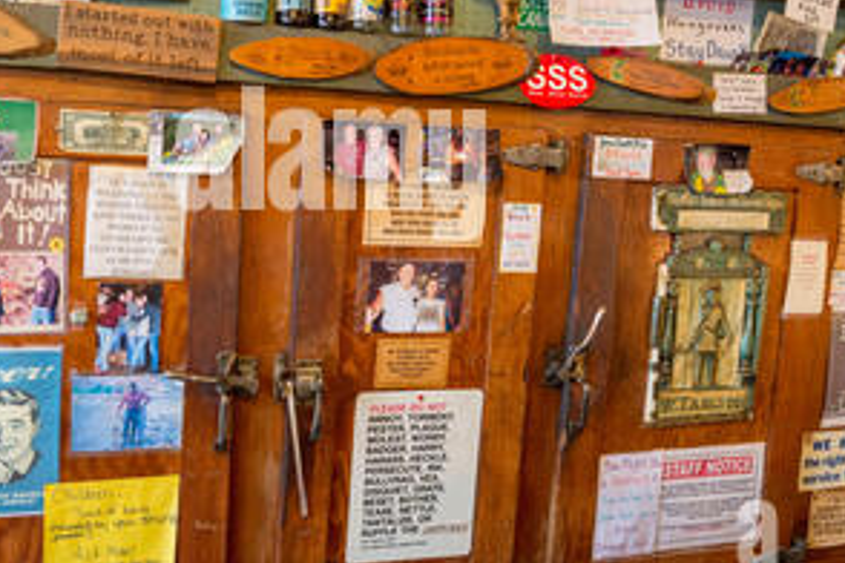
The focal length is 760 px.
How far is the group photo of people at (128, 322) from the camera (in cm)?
174.0
